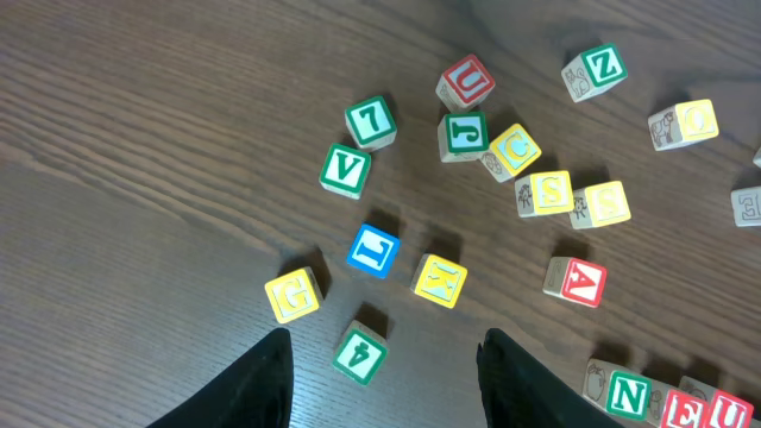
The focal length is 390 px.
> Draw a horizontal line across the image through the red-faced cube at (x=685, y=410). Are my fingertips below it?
no
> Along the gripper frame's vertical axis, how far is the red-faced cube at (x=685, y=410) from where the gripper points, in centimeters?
down 17.3
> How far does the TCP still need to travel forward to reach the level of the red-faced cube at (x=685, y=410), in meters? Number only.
0.112
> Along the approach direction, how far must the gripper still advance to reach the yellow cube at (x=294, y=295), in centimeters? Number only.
14.4
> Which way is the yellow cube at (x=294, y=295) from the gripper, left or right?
left
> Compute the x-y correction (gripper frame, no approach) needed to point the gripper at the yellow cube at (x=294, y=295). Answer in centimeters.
left 6.1 and down 9.5
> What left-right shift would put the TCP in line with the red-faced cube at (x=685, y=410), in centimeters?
right 21.5
